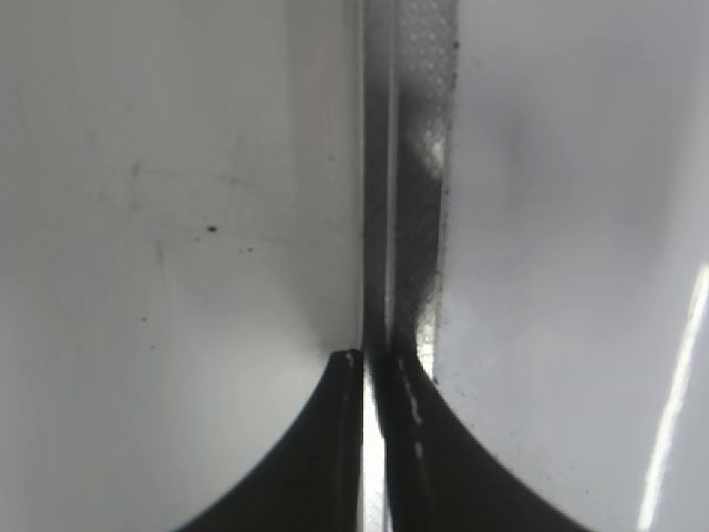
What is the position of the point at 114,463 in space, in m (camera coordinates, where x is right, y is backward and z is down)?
(-0.061, -0.141, 0.055)

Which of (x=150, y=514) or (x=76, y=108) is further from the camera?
(x=150, y=514)

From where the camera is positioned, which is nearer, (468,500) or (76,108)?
(468,500)

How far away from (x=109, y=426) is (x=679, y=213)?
0.142 meters

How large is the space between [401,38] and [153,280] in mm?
74

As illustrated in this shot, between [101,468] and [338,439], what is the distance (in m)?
0.090

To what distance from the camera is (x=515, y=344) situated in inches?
5.12

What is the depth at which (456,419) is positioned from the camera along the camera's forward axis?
89 mm

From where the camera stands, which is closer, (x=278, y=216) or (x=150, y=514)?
(x=278, y=216)

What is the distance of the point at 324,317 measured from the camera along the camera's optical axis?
12.8 centimetres

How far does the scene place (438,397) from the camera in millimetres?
97

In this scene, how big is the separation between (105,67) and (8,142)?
26 mm

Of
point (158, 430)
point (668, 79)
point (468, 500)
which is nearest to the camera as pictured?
point (468, 500)

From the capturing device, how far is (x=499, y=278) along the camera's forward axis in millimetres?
124

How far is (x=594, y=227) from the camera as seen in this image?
4.72 inches

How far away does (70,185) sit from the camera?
11.4cm

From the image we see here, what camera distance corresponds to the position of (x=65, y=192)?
11.5 centimetres

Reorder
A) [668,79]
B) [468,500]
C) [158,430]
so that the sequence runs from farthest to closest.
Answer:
[158,430]
[668,79]
[468,500]

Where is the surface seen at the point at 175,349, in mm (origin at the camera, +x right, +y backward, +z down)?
(-42, -129, 24)

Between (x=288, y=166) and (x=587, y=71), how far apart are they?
0.062 metres

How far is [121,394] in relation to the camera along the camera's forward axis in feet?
0.437

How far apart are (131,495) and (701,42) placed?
6.62 inches

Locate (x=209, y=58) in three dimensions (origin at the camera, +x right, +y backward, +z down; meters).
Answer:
(-0.028, -0.107, -0.037)
